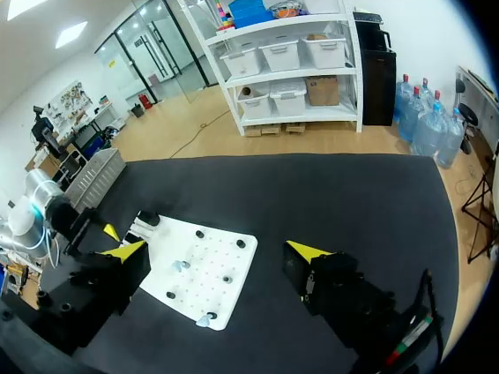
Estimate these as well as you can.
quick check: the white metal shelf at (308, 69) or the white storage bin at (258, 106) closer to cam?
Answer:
white metal shelf
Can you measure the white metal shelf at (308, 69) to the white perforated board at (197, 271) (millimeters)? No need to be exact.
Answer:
1408
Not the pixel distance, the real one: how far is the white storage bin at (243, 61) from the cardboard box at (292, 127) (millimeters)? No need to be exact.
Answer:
715
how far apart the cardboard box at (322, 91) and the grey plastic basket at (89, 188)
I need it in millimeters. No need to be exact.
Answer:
1709
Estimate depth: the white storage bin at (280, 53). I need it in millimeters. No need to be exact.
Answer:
1072
